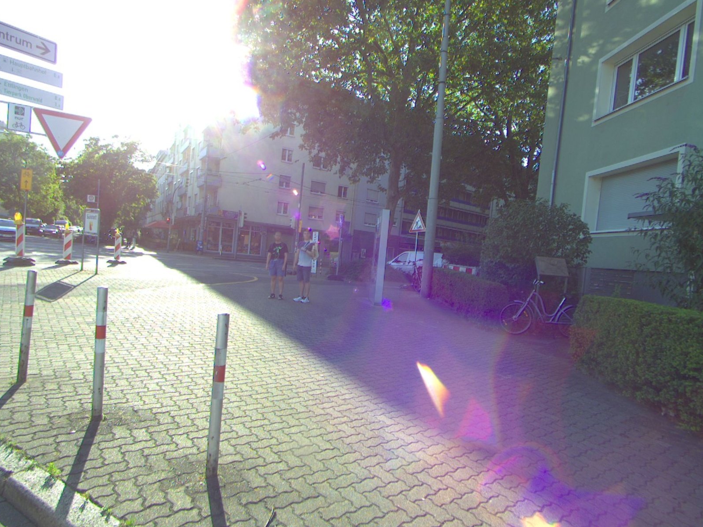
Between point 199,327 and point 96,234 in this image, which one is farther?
point 96,234

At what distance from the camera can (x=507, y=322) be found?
888 cm

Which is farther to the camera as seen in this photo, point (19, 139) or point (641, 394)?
point (19, 139)

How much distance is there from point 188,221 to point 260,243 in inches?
364

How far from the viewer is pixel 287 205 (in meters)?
49.6

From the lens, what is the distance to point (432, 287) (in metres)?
13.9

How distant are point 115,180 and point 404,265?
3455 cm

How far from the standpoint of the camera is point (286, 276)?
1072 centimetres

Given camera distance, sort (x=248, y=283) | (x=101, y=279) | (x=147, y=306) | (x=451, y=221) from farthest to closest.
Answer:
(x=451, y=221)
(x=248, y=283)
(x=101, y=279)
(x=147, y=306)

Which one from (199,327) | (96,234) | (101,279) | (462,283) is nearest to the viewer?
(199,327)

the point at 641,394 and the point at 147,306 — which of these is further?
the point at 147,306

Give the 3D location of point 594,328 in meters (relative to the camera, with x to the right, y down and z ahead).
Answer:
(3.09, 0.80, 5.59)

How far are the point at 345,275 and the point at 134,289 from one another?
564 inches

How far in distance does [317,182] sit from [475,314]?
133ft

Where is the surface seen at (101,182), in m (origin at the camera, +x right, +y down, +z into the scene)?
(-24.12, -7.48, 41.44)

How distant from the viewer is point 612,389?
5324 mm

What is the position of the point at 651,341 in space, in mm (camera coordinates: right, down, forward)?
(3068, 773, 4505)

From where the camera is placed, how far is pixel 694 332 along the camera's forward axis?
158 inches

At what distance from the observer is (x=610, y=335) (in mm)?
5206

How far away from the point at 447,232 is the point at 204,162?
35.9 meters

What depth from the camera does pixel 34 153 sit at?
66063 mm

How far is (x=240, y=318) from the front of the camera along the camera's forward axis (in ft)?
25.5

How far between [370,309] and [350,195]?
40910 millimetres
